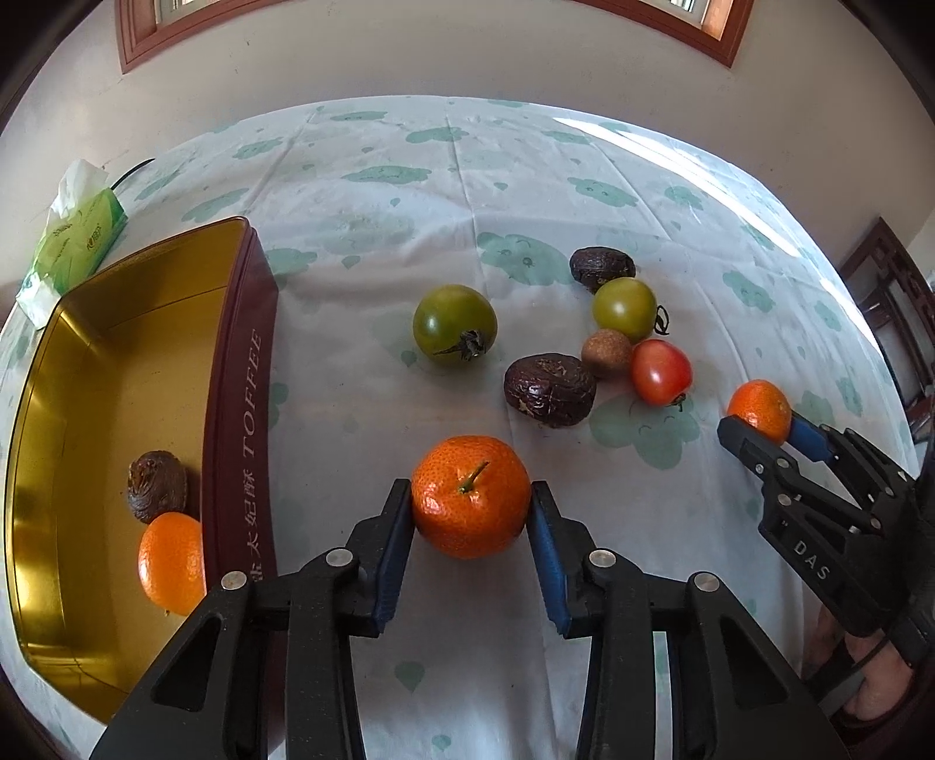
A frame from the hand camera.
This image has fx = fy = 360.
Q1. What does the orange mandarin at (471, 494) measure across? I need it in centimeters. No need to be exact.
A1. Somewhere near 4 centimeters.

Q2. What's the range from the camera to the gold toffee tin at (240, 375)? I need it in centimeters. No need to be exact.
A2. Its depth is about 12 centimeters.

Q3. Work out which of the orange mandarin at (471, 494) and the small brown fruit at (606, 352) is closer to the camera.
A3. The orange mandarin, I think.

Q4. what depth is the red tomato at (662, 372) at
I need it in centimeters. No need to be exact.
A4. Roughly 15 centimeters from the viewpoint.

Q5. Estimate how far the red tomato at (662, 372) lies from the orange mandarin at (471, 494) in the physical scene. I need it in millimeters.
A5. It comes to 108 millimeters.

